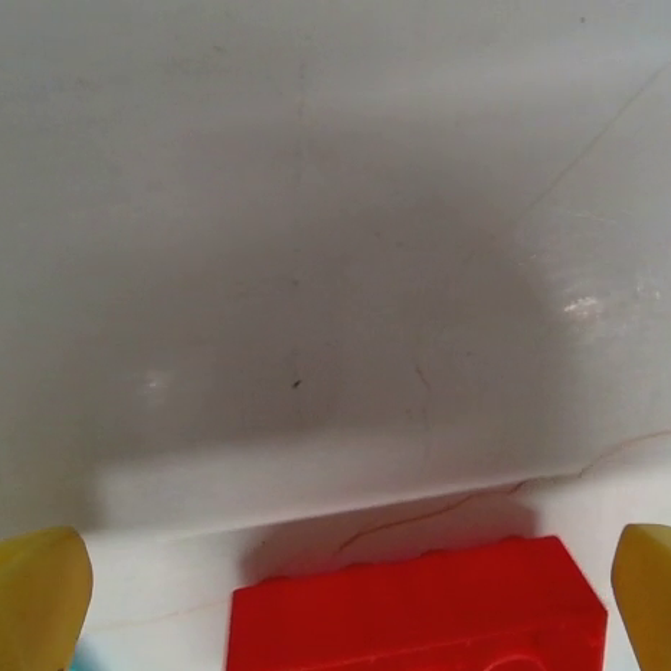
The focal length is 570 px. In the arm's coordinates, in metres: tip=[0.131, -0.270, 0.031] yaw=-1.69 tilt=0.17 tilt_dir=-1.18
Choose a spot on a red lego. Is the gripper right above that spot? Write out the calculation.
Red lego: at (415, 619)
Spot straight below the gripper: (338, 504)
Error right in the image ~ 0.010 m
Error up in the image ~ -0.012 m
Image right, in the arm's axes = (cos(yaw), sin(yaw)) = (cos(-1.69), sin(-1.69)) = (-0.119, -0.993)
Image up, in the arm's axes = (-sin(yaw), cos(yaw)) = (0.993, -0.119)
Move = error right * image right + error up * image up = 0.010 * (-0.119, -0.993) + (-0.012) * (0.993, -0.119) = (-0.013, -0.009) m
Target = tip + move = (0.131, -0.270) + (-0.013, -0.009) = (0.118, -0.279) m
Length of the move = sqrt((-0.013)**2 + (-0.009)**2) = 0.016 m
Lined up (within 0.02 m)? 0.016 < 0.02, so yes
